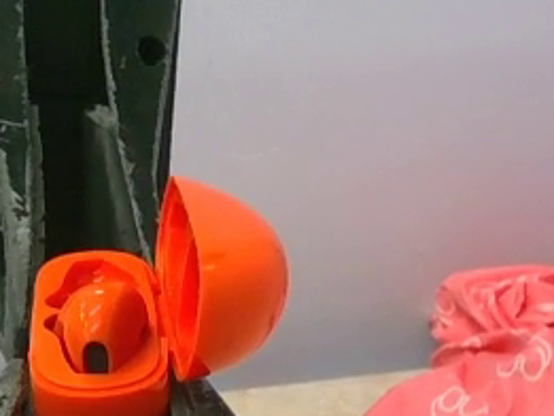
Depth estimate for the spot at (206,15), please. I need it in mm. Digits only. 724
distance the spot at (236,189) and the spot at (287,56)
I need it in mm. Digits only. 127
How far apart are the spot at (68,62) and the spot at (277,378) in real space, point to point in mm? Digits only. 670
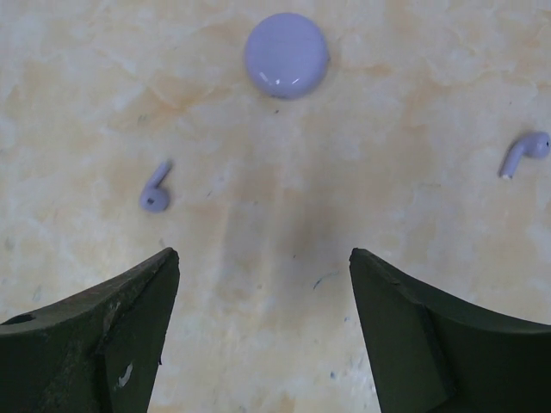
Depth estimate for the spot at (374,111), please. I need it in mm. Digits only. 207
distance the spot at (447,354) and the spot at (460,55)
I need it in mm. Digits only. 199
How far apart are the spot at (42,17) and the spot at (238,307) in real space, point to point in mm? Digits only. 233
